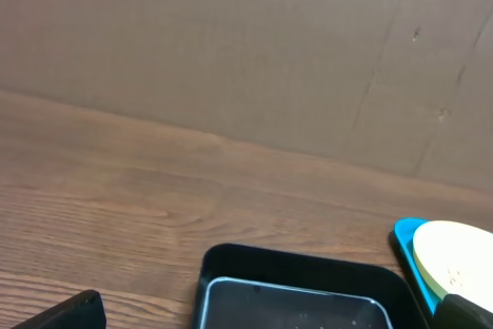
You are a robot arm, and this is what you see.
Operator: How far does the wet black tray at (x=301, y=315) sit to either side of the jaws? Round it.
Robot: 3 centimeters right
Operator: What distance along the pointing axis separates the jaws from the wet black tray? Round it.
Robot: 15 centimeters
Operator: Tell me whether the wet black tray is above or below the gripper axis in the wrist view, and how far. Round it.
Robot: 16 centimeters down
